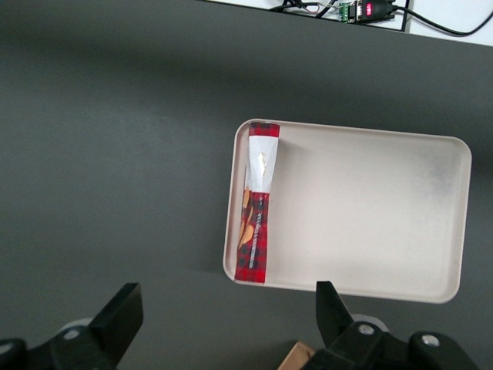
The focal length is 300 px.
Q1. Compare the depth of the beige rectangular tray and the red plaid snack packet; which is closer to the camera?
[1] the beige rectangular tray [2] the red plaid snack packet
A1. 2

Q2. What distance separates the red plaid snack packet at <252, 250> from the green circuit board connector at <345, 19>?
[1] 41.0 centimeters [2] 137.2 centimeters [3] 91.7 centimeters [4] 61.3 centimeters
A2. 1

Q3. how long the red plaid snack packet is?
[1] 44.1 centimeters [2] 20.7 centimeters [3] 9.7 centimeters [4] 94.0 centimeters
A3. 2

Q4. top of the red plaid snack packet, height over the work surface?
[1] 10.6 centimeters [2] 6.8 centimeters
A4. 1

